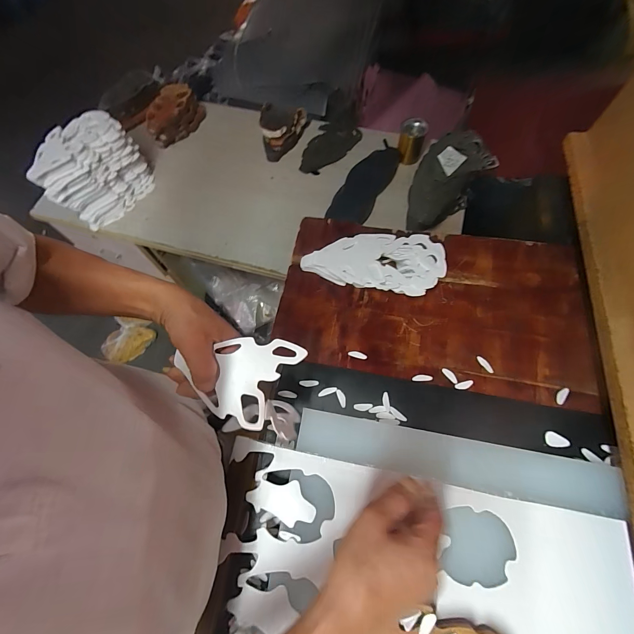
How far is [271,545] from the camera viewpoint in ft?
1.352

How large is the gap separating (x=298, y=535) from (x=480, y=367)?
37.9cm

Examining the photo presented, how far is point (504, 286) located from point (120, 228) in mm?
939

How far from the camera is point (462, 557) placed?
1.292 feet

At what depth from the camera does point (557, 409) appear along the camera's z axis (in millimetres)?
485

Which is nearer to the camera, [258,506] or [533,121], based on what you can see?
[258,506]

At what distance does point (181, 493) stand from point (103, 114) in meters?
0.901

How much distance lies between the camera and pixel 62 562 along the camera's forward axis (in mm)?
183

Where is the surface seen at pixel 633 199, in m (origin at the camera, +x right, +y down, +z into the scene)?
(0.469, -0.174, 0.462)

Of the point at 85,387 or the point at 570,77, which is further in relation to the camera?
the point at 570,77

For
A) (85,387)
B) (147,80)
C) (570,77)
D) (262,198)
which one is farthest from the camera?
(570,77)

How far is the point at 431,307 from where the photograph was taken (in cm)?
57.2

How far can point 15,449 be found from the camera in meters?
0.177

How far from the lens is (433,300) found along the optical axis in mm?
576

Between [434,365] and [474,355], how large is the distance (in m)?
0.069

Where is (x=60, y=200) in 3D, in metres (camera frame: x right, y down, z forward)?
(-0.623, -0.284, 0.758)

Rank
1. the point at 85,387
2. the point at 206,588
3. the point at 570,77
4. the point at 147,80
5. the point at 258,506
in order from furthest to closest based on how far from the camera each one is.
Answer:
1. the point at 570,77
2. the point at 147,80
3. the point at 258,506
4. the point at 206,588
5. the point at 85,387

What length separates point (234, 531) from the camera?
1.378 feet

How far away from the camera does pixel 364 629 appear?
9.21 inches

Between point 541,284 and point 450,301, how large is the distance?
0.569 ft

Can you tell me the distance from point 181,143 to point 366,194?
64.4cm

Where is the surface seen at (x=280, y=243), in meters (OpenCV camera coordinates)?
(-0.096, -0.194, 0.827)

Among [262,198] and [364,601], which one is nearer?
[364,601]
